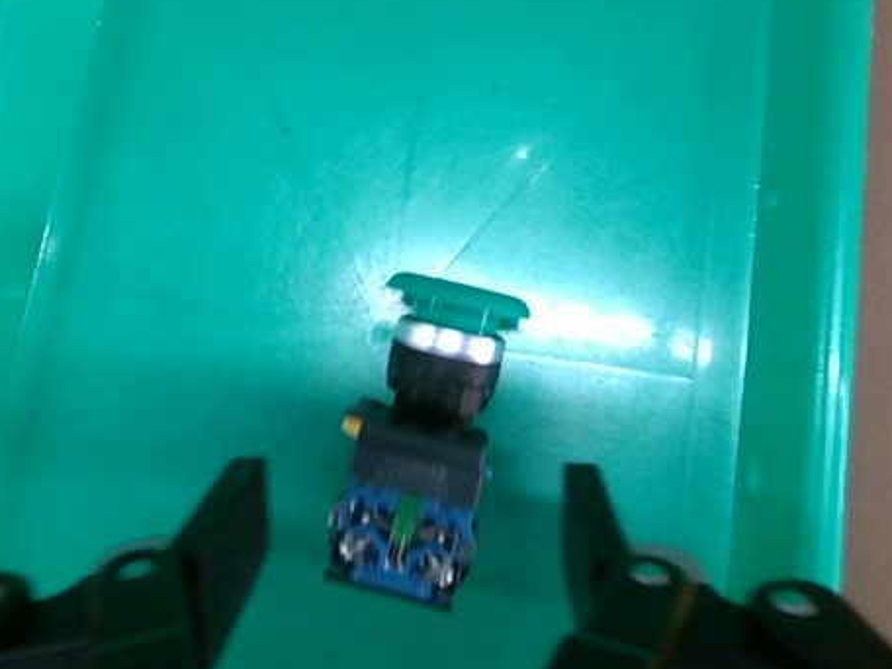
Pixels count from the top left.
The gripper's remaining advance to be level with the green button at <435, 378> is 3.2 centimeters.
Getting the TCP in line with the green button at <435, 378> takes 0.3 centimeters to the right and 1.7 centimeters up.
